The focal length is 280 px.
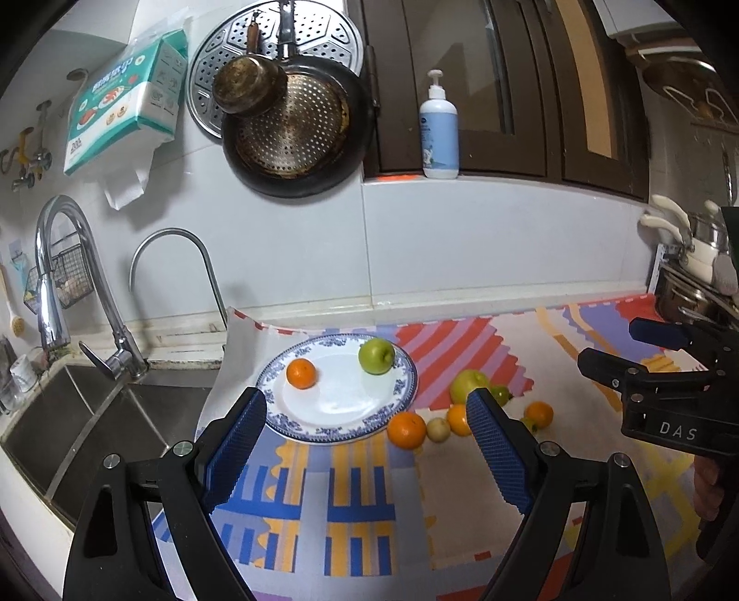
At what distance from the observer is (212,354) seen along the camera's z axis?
0.472m

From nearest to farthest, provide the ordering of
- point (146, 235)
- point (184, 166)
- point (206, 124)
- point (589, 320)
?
point (206, 124), point (184, 166), point (146, 235), point (589, 320)

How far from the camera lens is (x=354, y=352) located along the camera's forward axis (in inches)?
17.23

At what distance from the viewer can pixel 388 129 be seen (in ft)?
1.350

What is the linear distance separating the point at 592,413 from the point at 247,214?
58.0 centimetres

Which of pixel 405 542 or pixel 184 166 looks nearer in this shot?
pixel 405 542

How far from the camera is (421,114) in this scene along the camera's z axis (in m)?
0.358

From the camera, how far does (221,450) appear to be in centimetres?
7.0

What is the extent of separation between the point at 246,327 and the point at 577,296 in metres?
0.632

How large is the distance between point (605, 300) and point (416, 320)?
17.86 inches

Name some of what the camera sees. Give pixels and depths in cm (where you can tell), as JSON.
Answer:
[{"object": "sink", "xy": [106, 416]}, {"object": "patterned mat", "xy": [469, 501], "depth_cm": 21.0}, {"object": "pump bottle", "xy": [439, 134], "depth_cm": 36.0}]

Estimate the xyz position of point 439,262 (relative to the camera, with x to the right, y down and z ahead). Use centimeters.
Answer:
(12.2, -8.5, 45.6)

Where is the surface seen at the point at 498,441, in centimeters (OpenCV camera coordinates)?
(4.4, 4.2, 8.1)

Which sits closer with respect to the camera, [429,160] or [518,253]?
[429,160]

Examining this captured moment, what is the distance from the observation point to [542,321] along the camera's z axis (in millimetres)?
458

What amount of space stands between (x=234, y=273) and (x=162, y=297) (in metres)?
0.192

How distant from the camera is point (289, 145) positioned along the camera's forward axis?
0.325 metres

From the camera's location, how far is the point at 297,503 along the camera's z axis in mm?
224
